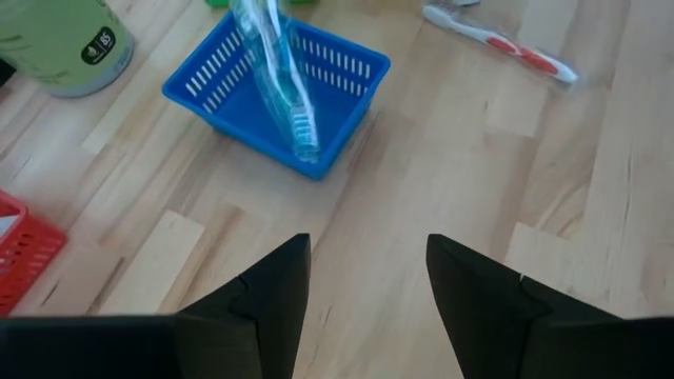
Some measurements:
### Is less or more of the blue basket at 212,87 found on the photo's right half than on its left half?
Less

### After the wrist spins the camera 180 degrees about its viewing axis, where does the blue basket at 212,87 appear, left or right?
Right

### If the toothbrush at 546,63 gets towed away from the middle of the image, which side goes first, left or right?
Right

